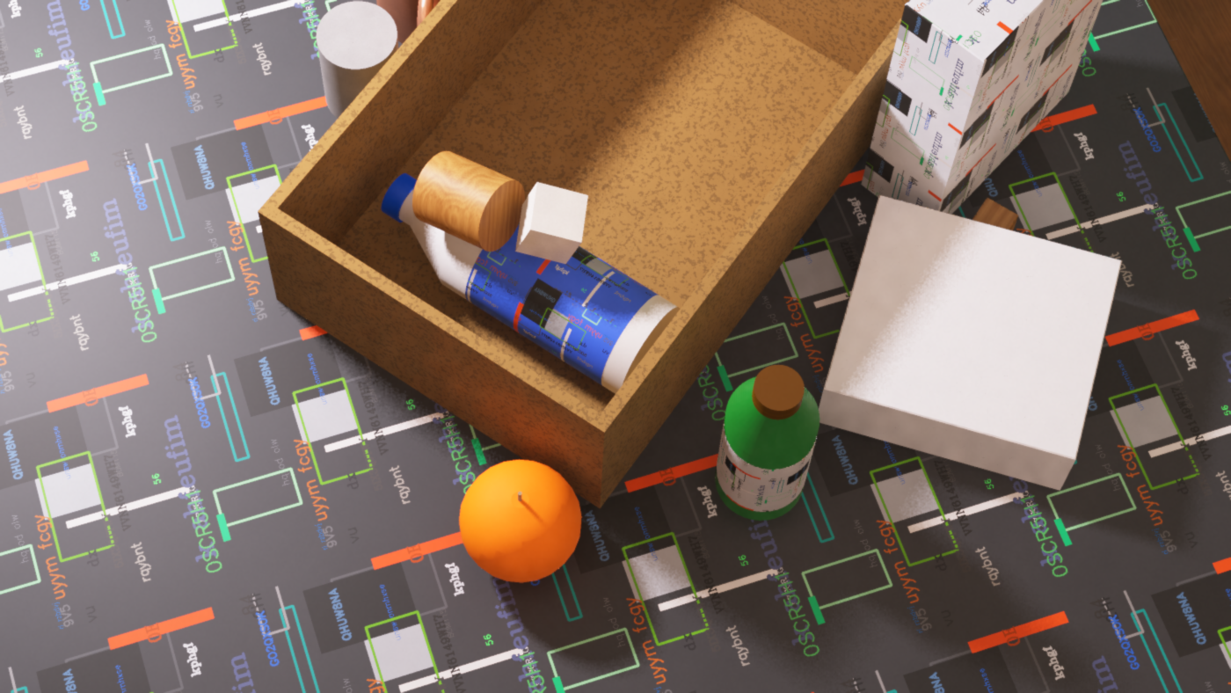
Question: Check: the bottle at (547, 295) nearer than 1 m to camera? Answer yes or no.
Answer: No.

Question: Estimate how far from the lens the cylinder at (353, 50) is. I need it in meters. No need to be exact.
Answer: 1.6 m.

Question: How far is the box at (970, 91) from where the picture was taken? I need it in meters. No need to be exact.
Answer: 1.4 m.

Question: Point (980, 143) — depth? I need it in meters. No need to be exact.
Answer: 1.5 m.

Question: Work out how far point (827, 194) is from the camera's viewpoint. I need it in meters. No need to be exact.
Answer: 1.6 m.

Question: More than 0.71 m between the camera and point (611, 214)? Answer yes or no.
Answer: Yes.

